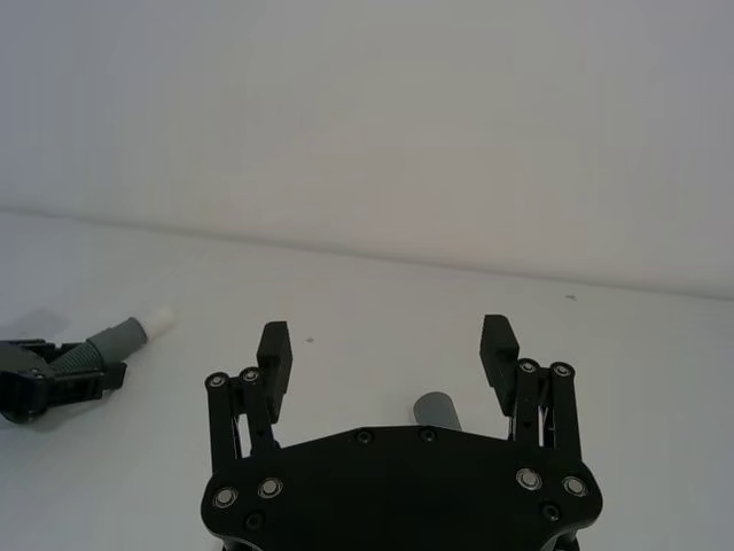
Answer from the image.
Along the camera's viewing axis, the hollow cuff at (435, 409) is 30 cm out.
Straight-line distance, pixel (436, 496) to the hollow cuff at (435, 409): 21 cm.
Comparing pixel (141, 133) and pixel (254, 310), the smaller distance from the camera belongs to pixel (254, 310).
The actual distance between pixel (248, 122) and pixel (141, 133) is close to 12 cm.
Pixel (248, 122) sits 45 cm from the camera.
The range from the camera to pixel (57, 522) is 25 cm.
The image puts pixel (365, 480) at a depth of 10 cm.
Of the two, pixel (657, 69) and pixel (436, 496), the farther is pixel (657, 69).
